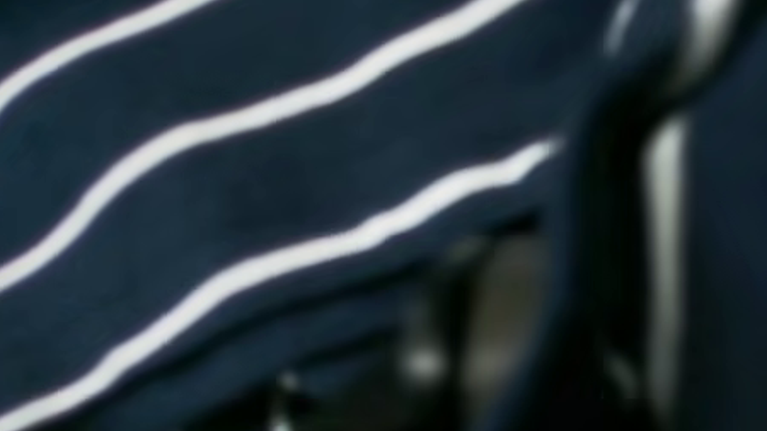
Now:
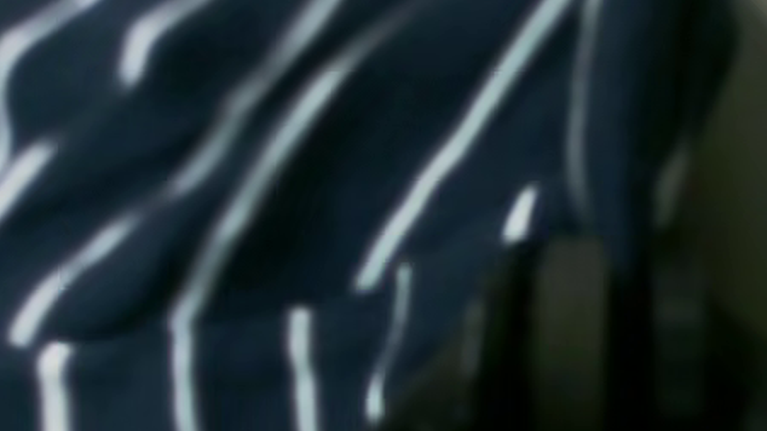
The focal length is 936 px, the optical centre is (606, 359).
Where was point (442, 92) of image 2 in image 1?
out of view
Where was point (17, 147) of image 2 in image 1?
out of view
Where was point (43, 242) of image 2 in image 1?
out of view
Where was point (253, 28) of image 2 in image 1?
out of view
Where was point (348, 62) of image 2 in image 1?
out of view
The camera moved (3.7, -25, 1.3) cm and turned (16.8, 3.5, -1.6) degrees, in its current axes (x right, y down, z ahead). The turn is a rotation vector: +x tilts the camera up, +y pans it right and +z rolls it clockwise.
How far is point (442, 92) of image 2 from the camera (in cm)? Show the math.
In image 1: out of view, so can't triangulate
Estimated depth ≈ 14.4 cm
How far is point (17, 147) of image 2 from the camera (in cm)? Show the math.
In image 1: out of view, so can't triangulate
Estimated depth ≈ 17.0 cm
